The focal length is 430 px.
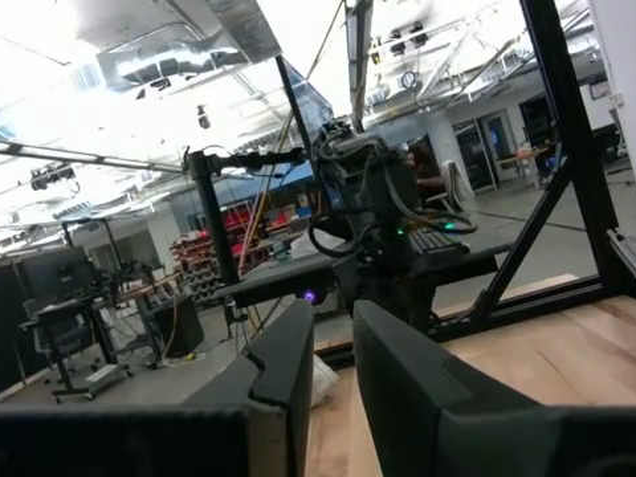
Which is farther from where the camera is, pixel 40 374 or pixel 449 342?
pixel 40 374

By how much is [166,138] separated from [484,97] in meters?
3.604

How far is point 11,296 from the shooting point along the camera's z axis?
4.123 metres

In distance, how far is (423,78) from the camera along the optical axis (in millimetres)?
4865

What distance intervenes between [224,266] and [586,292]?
816 mm

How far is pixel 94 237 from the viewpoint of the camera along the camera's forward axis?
484.9 centimetres

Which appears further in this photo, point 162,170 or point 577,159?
point 162,170

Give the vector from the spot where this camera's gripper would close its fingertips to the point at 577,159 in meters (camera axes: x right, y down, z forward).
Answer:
(0.395, -0.142, 0.572)

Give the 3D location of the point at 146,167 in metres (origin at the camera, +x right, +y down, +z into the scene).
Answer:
(-1.970, -0.812, 4.811)

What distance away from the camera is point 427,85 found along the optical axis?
16.038ft

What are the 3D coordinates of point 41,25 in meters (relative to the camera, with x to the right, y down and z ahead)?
(-1.899, -1.462, 2.827)

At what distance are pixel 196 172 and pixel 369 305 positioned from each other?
106.2 cm

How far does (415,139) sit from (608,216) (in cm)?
432.4

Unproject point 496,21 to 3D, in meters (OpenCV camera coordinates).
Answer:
(1.850, -2.259, 4.571)

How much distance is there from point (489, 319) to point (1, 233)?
5515 mm

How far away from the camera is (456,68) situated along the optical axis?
484.5cm

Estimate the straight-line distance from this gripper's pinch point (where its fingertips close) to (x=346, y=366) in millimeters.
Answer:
673

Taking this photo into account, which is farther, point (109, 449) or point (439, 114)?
point (439, 114)

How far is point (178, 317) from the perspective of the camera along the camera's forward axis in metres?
3.927

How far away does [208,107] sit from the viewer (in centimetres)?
451.3

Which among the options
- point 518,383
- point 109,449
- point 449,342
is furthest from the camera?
point 449,342

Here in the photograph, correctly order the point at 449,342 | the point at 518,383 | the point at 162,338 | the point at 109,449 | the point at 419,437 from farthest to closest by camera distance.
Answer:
the point at 162,338 → the point at 449,342 → the point at 518,383 → the point at 419,437 → the point at 109,449

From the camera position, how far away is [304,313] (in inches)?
3.78

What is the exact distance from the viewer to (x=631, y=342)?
1.840 ft

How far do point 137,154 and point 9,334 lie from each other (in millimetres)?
2285

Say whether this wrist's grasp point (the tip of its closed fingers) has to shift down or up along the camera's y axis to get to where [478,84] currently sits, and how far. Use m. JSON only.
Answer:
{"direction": "up", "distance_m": 1.740}

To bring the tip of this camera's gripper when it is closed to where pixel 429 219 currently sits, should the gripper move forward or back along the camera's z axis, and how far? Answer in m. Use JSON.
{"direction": "forward", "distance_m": 0.394}
